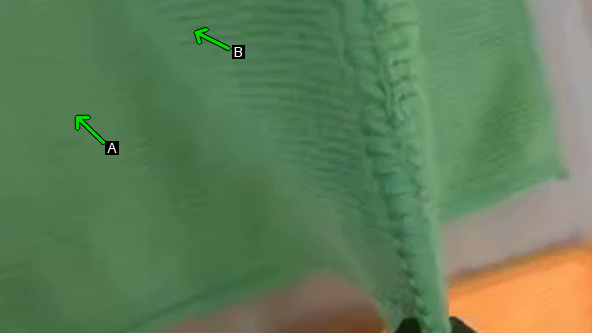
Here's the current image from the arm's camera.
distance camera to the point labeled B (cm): 14
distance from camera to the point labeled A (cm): 14
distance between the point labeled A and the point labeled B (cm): 3
